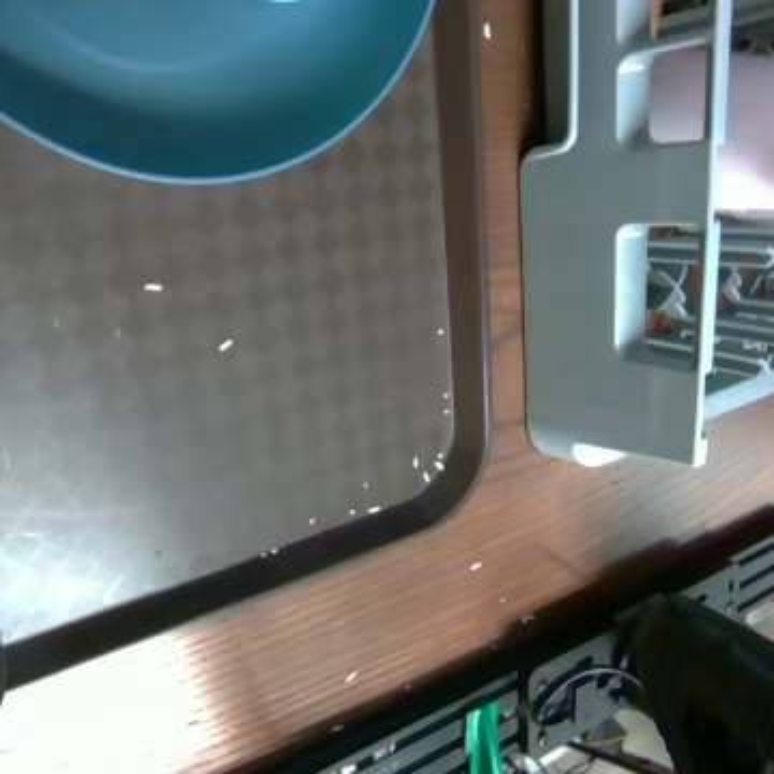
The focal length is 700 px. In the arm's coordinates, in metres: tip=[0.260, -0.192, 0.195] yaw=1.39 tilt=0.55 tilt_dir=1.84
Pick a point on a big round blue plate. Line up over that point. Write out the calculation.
Big round blue plate: pixel (177, 89)
Going straight down, the gripper lands at: (56, 370)
Error right in the image ≈ 0.049 m
Error up in the image ≈ 0.105 m
Image right, in the arm's axes = (cos(yaw), sin(yaw)) = (cos(1.39), sin(1.39)) = (0.180, 0.984)
Image up, in the arm's axes = (-sin(yaw), cos(yaw)) = (-0.984, 0.180)
Move = error right * image right + error up * image up = 0.049 * (0.180, 0.984) + 0.105 * (-0.984, 0.180) = (-0.095, 0.067) m
Goal = tip + move = (0.260, -0.192) + (-0.095, 0.067) = (0.165, -0.125) m
Distance to move = sqrt((-0.095)^2 + 0.067^2) = 0.116 m
Lined up before the move (within 0.02 m)? 0.116 >= 0.02, so no
